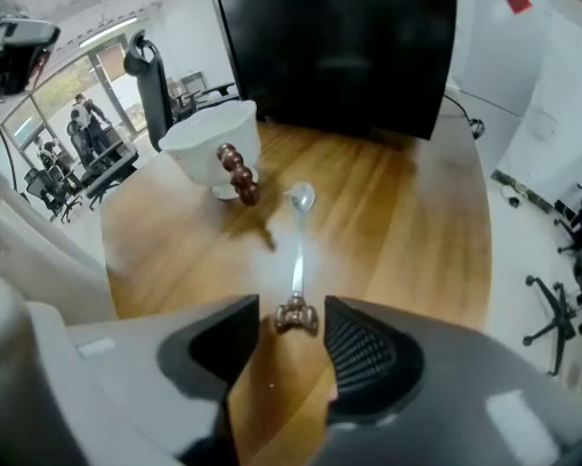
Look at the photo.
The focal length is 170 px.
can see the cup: yes
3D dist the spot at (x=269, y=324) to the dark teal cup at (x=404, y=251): not found
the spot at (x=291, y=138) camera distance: 0.259 metres
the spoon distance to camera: 0.148 metres
